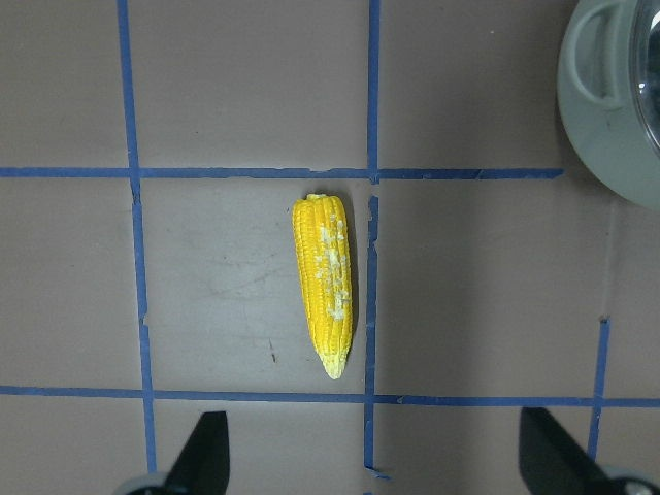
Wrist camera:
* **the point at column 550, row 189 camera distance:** 46.8 centimeters
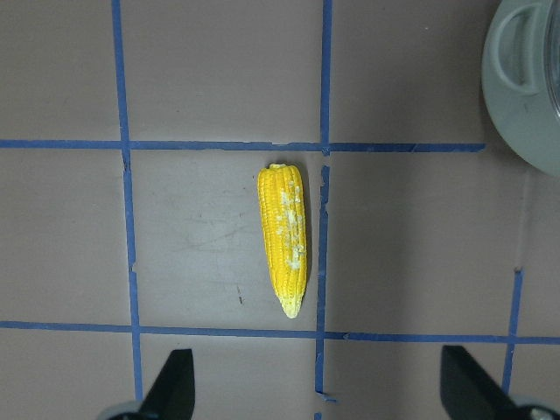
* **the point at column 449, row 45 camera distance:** 45.0 centimeters
